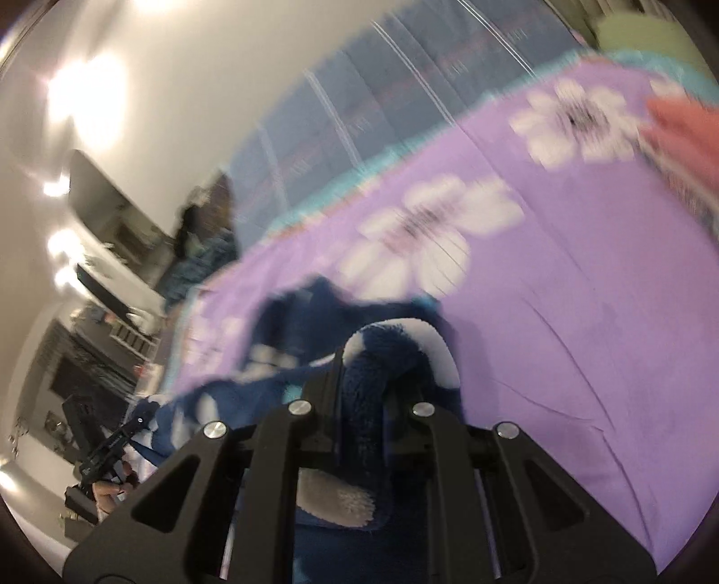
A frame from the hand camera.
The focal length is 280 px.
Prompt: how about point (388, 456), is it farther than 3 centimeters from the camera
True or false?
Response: True.

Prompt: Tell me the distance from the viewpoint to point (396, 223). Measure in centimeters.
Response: About 38.0 centimeters from the camera.

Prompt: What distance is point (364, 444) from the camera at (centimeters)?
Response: Its depth is about 8.4 centimeters.

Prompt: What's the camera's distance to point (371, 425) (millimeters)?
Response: It's 87 millimeters away.

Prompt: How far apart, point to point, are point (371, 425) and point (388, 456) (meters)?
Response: roughly 0.021 meters

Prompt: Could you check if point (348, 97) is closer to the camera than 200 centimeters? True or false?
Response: True.

